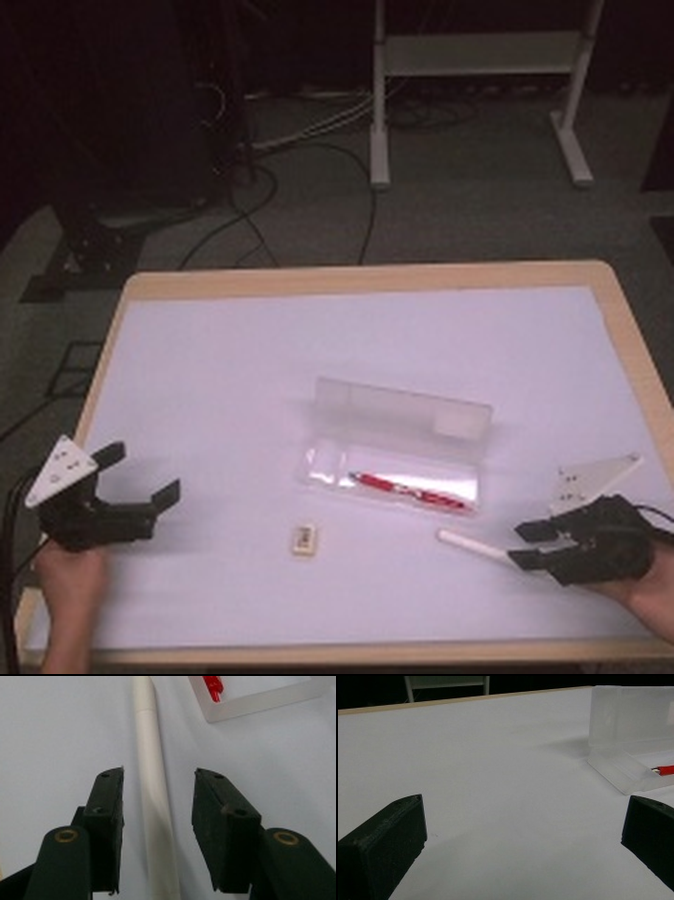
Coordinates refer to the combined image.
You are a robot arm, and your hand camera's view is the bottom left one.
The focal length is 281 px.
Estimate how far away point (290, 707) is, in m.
0.157
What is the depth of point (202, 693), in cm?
15.6
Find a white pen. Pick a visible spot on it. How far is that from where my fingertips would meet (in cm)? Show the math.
Where the fingertips would meet: at (152, 786), depth ≈ 11.2 cm
White pen: at (151, 764), depth ≈ 14.4 cm
Ahead = object depth - fingertip depth = 14.4 - 11.2 = 3.2 cm
Right of the fingertips ≈ 0.2 cm
Down from the fingertips ≈ -0.9 cm
Distance = sqrt(ahead^2 + right^2 + down^2) = sqrt(3.2^2 + 0.2^2 + (-0.9)^2) = 3.3 cm
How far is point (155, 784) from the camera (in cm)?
14.0
